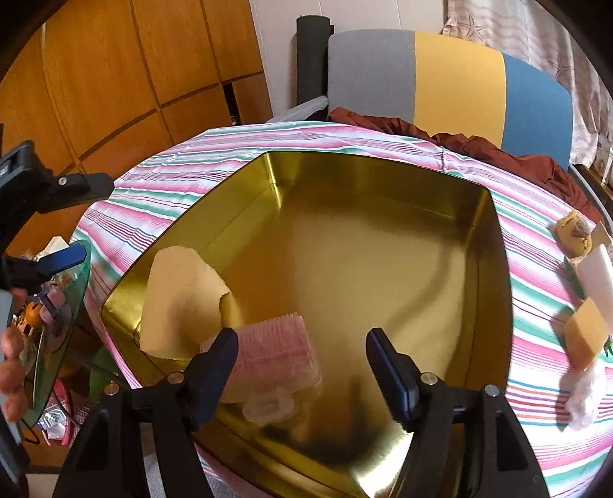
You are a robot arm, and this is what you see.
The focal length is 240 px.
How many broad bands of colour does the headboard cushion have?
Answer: Three bands.
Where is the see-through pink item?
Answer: It is inside the big gold-coloured container, next to a tan lump.
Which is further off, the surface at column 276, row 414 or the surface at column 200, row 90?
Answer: surface at column 200, row 90
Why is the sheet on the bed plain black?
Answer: It isn't plain black; the sheet has pink, green and white stripes.
